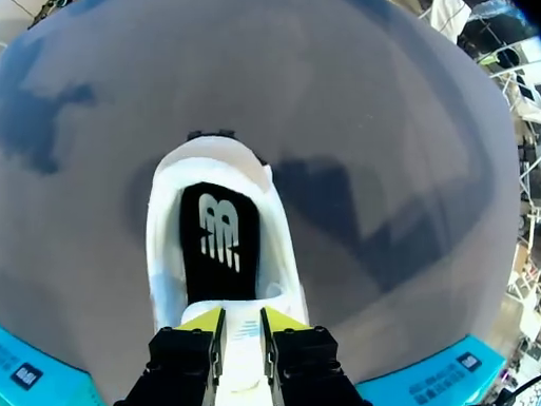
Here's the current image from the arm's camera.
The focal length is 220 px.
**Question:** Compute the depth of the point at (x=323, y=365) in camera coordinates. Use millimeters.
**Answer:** Approx. 64 mm

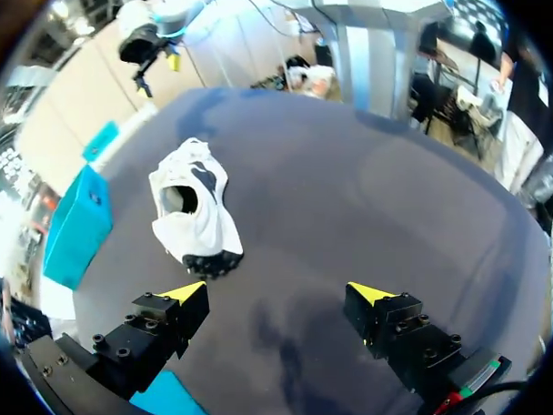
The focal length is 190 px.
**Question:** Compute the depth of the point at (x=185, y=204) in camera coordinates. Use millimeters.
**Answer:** Approx. 288 mm

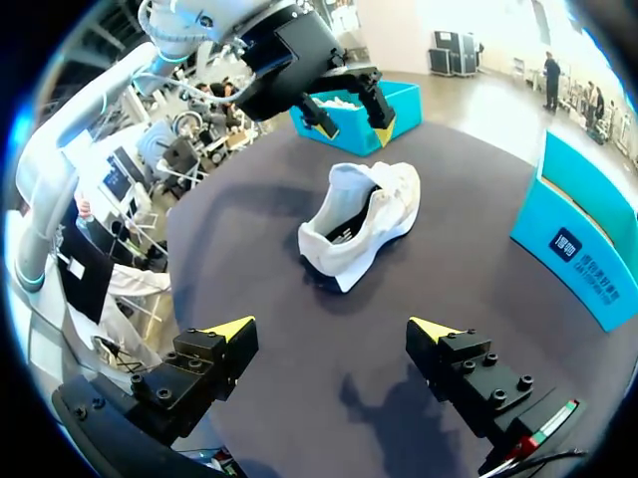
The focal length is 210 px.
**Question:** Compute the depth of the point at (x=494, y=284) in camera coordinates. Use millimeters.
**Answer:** Approx. 261 mm

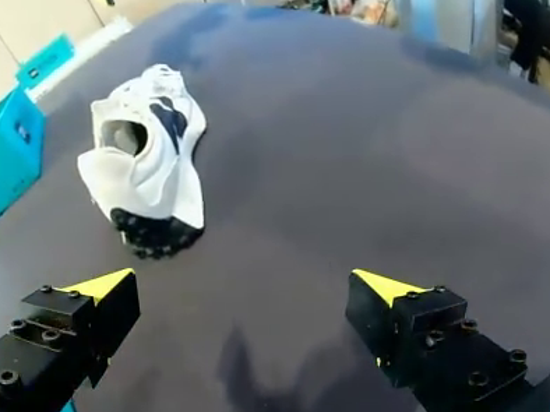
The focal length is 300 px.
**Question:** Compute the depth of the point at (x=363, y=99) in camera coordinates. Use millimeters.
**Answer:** Approx. 326 mm

